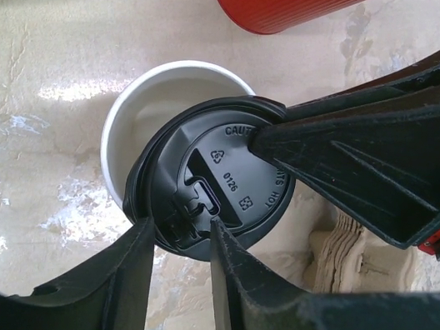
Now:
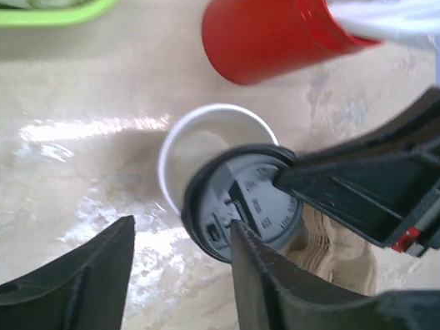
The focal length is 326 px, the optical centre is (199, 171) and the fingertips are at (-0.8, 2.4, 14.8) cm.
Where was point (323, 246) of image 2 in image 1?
[354, 230]
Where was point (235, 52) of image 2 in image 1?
out of view
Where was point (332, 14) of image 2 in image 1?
out of view
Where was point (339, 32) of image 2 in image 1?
out of view
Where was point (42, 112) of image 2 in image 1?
[7, 74]
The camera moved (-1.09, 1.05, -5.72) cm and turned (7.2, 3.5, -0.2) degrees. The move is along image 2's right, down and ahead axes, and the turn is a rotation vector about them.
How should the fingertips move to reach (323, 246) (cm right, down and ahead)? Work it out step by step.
Same point in image 1: (354, 230)
Lens distortion: small
Corrected for the turn = (354, 230) rotated by (-7.2, -3.5, 0.2) degrees = (334, 272)
Disparity in y = 272 - 246 = 26 px
Pixels from centre = 272 - 171 = 101 px
Depth = (focal length × move down - pixels from centre × move ahead) / disparity = (326 × 1.05 - 101 × (-5.72)) / 26 = (342.3 - (-577.72)) / 26 = 920.02 / 26 = 35.4 cm
Right of the camera = (x - centre x) × depth / focal length = (323 - 199) × 35.4 / 326 = 13.5 cm
Down from the camera = (y - centre y) × depth / focal length = (246 - 171) × 35.4 / 326 = 8.1 cm
From the fingertips = (right, down, depth) - fingertips = (13.5, 8.1, 35.4) - (-0.8, 2.4, 14.8) = (14.3, 5.7, 20.6) cm
Between the fingers? no
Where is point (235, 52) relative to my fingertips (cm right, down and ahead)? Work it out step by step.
Same point in image 1: out of view, so can't triangulate
Depth ≈ 31.1 cm
Right of the camera ≈ 3.4 cm
Down from the camera ≈ -11.5 cm
From the fingertips = (right, down, depth) - fingertips = (3.4, -11.5, 31.1) - (-0.8, 2.4, 14.8) = (4.2, -13.9, 16.3) cm
Between the fingers? no
